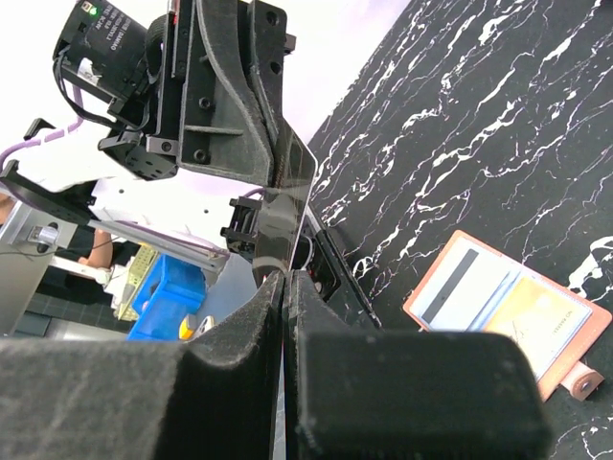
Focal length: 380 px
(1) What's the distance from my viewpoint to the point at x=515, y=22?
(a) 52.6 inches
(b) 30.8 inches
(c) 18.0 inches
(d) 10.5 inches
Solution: (c)
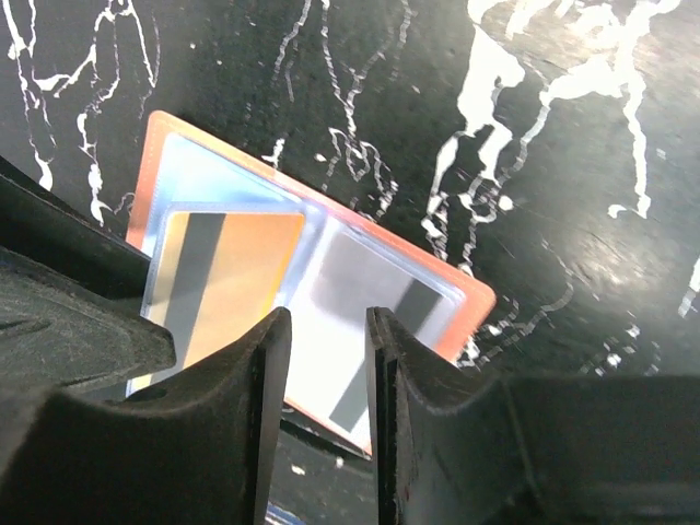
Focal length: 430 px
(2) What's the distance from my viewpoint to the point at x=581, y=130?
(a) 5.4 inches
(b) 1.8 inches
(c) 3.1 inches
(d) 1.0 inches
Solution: (a)
